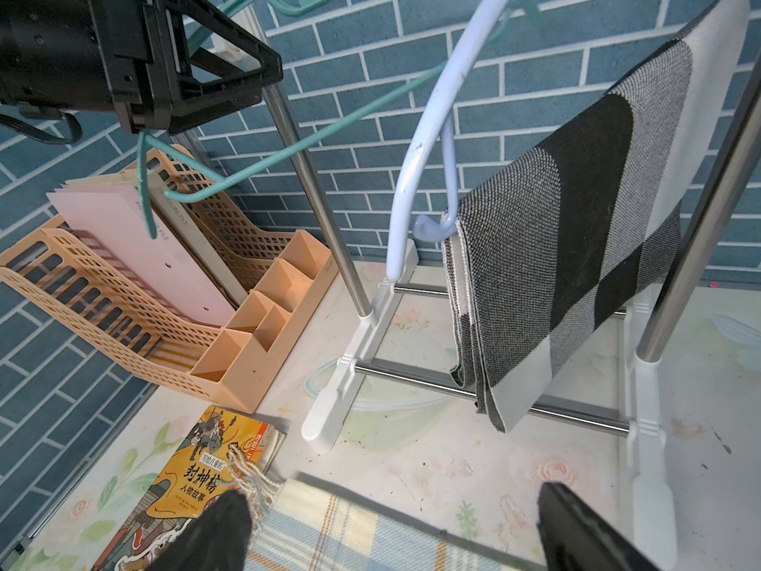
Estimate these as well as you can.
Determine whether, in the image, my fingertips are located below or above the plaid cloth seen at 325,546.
Above.
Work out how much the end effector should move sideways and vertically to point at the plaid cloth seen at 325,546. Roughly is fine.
Left by 7 centimeters, down by 30 centimeters.
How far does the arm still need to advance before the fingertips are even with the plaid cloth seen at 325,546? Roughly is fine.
16 centimeters.
